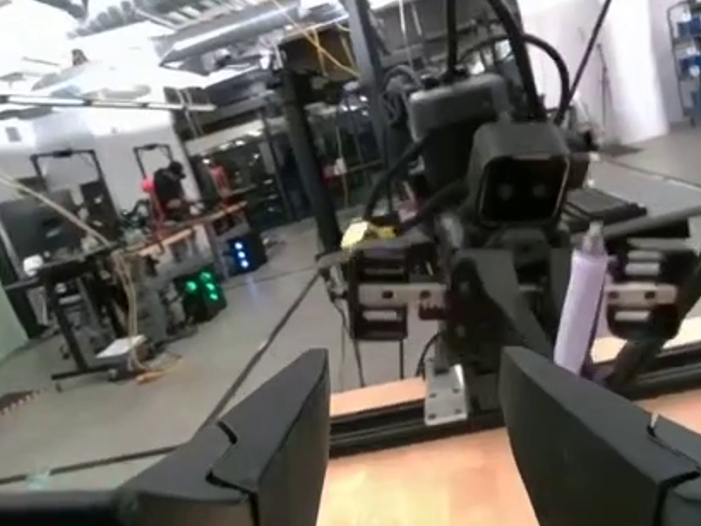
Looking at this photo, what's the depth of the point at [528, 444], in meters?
Looks like 0.090 m.
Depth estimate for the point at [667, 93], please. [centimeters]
Estimated at 525.6 cm.
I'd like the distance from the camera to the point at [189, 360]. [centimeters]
About 398.6 cm.
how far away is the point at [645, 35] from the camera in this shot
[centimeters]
It's roughly 517.8 cm from the lens.
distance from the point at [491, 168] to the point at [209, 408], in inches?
Approximately 118.6 in.
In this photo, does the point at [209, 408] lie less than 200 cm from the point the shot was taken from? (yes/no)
No
